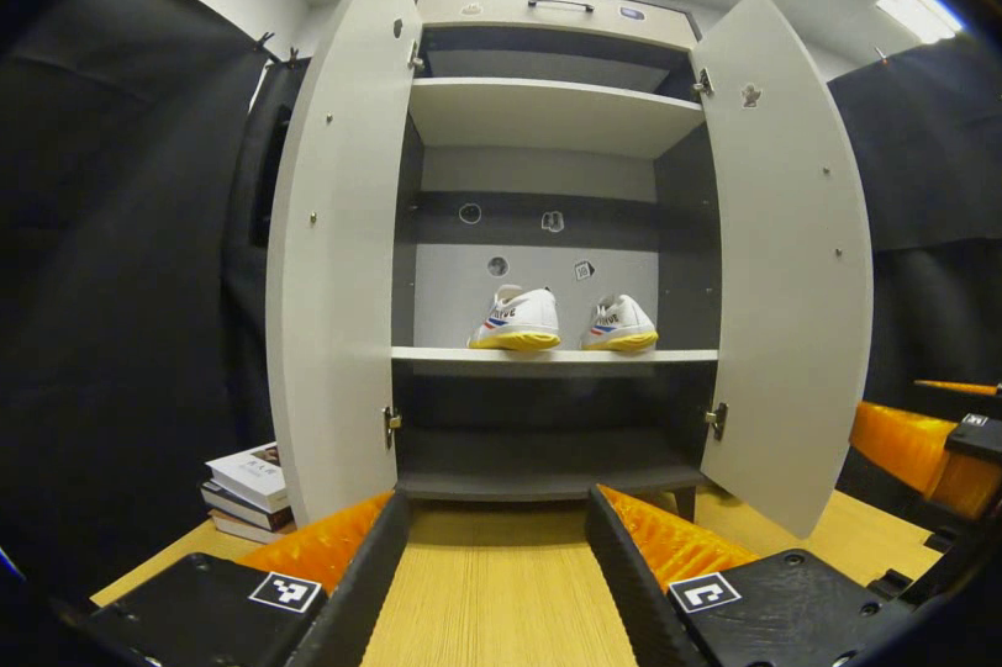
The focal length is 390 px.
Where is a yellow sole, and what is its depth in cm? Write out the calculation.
Location: (526, 340)
Edge pixels: (473, 341), (560, 341)
Size in the image = 560 − 473 = 87 px
Physical size ≈ 12.0 cm
Distance from the camera = focal length × physical size ÷ size in the image = 390 × 12.0 ÷ 87 = 53.8 cm
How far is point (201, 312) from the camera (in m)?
0.736
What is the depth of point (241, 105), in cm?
72.6
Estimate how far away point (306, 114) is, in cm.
23.3
